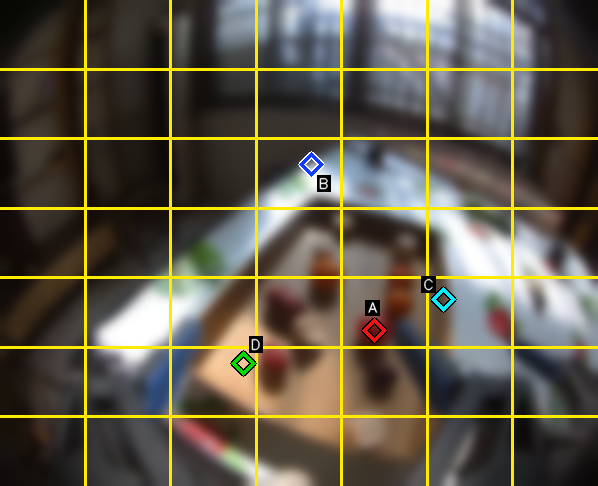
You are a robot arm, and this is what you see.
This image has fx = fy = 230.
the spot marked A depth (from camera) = 182 millimeters
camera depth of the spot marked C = 208 millimeters
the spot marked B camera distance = 504 millimeters
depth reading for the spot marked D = 179 millimeters
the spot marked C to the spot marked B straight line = 409 millimeters
